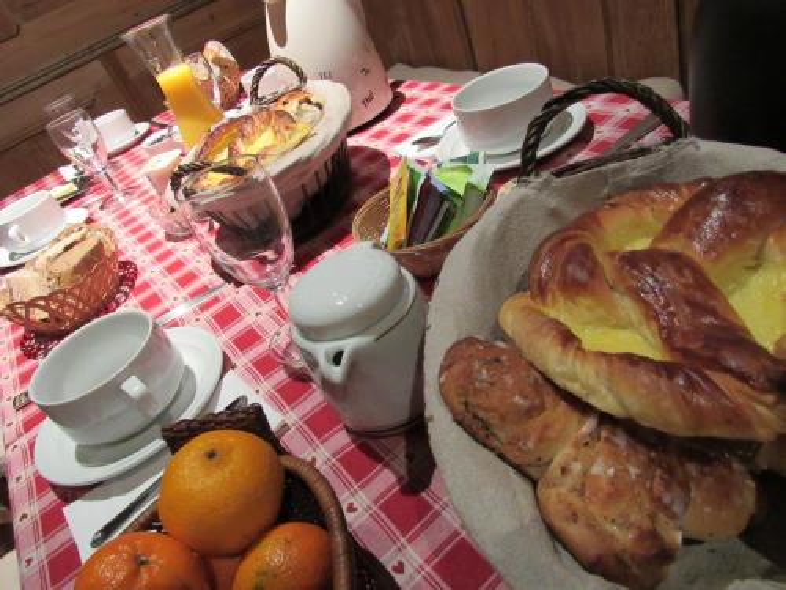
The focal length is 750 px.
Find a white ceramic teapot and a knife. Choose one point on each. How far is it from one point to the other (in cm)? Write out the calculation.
White ceramic teapot: at (363, 337), depth: about 46.0 cm
Knife: at (143, 496), depth: about 51.7 cm
Gap across the image: about 19.0 cm
Depth gap = 51.7 - 46.0 = 5.7 cm
Total distance = sqrt(gap across the image^2 + depth gap^2) = sqrt(19.0^2 + 5.7^2) = 19.8 cm
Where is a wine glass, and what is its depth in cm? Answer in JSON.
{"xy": [244, 232], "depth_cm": 61.9}
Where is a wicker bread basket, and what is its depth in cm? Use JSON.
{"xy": [307, 161], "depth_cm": 69.0}
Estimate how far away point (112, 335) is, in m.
0.614
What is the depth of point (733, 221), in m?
0.418
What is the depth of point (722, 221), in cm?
42.1
